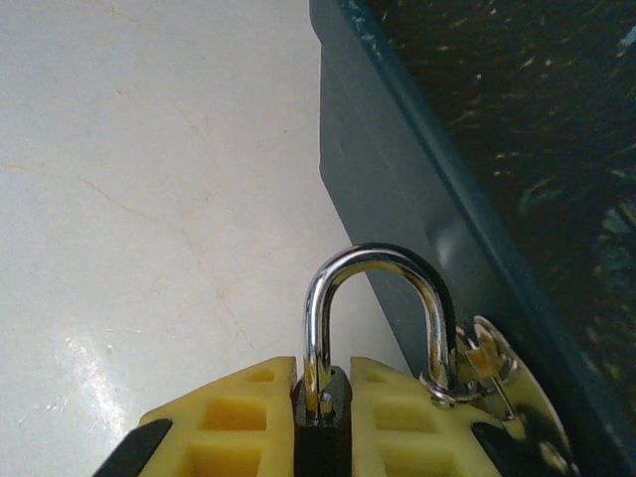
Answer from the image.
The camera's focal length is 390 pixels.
the pale metal key located at <498, 382> further than 100 mm from cam
Return a boolean.
false
Tell me how far into the scene the silver shackle located at <373, 262> sits, measured from the camera.
about 69 mm
Between the spot at pixel <136, 391> and the padlock located at <319, 436>, which is nearer the lens?
the padlock located at <319, 436>
Could you estimate how far the spot at pixel <495, 327> is from the camera?
about 60 mm
Need depth of the spot at pixel <174, 334> from the camera.
about 136 mm
